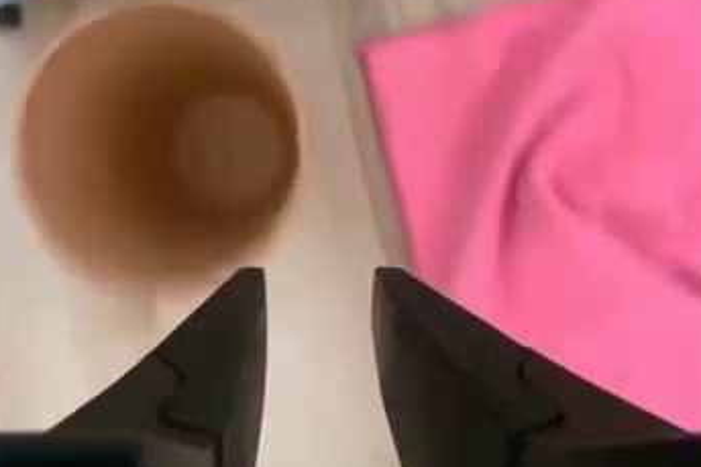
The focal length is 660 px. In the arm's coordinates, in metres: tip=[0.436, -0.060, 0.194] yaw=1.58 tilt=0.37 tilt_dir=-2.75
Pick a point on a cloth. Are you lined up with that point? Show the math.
Cloth: at (638, 158)
Going straight down, the gripper lands at: (351, 215)
Gap right in the picture ~ 0.117 m
Gap up in the picture ~ 0.027 m
Picture right, in the arm's axes = (cos(yaw), sin(yaw)) = (cos(1.58), sin(1.58)) = (-0.009, 1.000)
Picture up, in the arm's axes = (-sin(yaw), cos(yaw)) = (-1.000, -0.009)
Move = gap right * picture right + gap up * picture up = 0.117 * (-0.009, 1.000) + 0.027 * (-1.000, -0.009) = (-0.028, 0.117) m
Target = tip + move = (0.436, -0.060) + (-0.028, 0.117) = (0.408, 0.057) m
Length of the move = sqrt((-0.028)**2 + 0.117**2) = 0.120 m
Lined up (within 0.02 m)? 0.120 >= 0.02, so no
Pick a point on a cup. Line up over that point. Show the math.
Cup: at (162, 133)
Going straight down, the gripper lands at: (351, 215)
Gap right in the picture ~ -0.085 m
Gap up in the picture ~ 0.037 m
Picture right, in the arm's axes = (cos(yaw), sin(yaw)) = (cos(1.58), sin(1.58)) = (-0.009, 1.000)
Picture up, in the arm's axes = (-sin(yaw), cos(yaw)) = (-1.000, -0.009)
Move = gap right * picture right + gap up * picture up = -0.085 * (-0.009, 1.000) + 0.037 * (-1.000, -0.009) = (-0.036, -0.085) m
Target = tip + move = (0.436, -0.060) + (-0.036, -0.085) = (0.400, -0.145) m
Length of the move = sqrt((-0.036)**2 + (-0.085)**2) = 0.092 m
Lined up before the move (within 0.02 m)? 0.092 >= 0.02, so no
